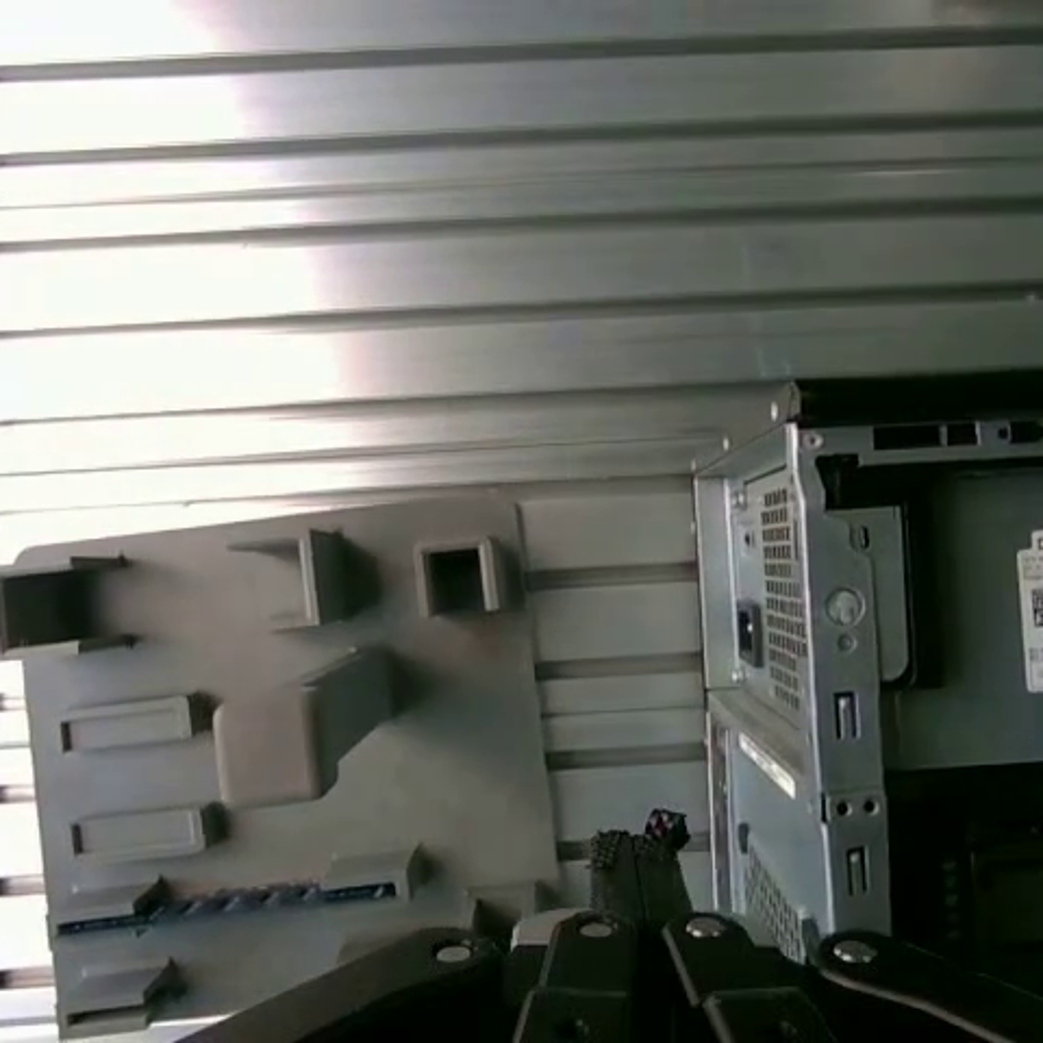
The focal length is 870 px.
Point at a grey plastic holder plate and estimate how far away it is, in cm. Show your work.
Location: (155, 792)
Edges: (37, 793), (540, 732)
Size in the image = √((540 − 37)² + (793 − 732)²) = 507 px
Actual size ≈ 21.5 cm
Depth = focal length × actual size / size in the image = 870 × 21.5 / 507 = 36.9 cm
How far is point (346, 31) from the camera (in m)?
0.382
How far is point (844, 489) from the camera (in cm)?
21.3
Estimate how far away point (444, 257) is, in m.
0.380
